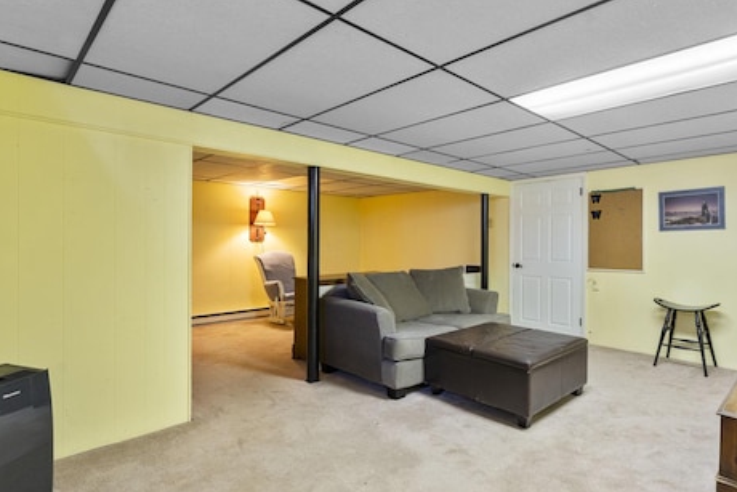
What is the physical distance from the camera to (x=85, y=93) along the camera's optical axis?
8.48ft

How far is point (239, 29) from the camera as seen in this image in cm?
180

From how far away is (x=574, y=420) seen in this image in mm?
2673

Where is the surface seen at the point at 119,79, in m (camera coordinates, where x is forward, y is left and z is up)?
(2.42, 1.30, 0.89)

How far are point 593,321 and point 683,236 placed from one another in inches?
53.1

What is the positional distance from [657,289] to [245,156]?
4.20 meters

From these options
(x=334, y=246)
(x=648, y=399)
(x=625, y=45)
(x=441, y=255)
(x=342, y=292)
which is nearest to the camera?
(x=625, y=45)

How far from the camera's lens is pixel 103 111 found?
2.63 meters

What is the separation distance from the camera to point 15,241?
241 cm

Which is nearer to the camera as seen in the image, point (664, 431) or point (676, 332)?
point (664, 431)

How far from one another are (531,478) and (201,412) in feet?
7.29

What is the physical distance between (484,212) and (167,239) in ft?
12.3

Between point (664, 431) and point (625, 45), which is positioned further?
point (664, 431)

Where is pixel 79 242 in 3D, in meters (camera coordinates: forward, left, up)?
(2.58, 1.59, 0.02)

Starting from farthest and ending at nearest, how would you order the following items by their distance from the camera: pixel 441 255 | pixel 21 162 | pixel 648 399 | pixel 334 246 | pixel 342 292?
pixel 334 246
pixel 441 255
pixel 342 292
pixel 648 399
pixel 21 162

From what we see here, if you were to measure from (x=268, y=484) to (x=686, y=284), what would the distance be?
4.17 m

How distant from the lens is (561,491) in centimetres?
192

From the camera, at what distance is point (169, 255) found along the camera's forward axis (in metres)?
2.87

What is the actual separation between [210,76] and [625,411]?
337cm

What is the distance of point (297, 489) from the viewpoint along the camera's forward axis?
207 cm

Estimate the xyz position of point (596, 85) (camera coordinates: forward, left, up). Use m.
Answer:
(2.18, -1.27, 0.89)

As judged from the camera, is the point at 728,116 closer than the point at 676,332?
Yes

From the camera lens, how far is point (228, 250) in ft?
22.2
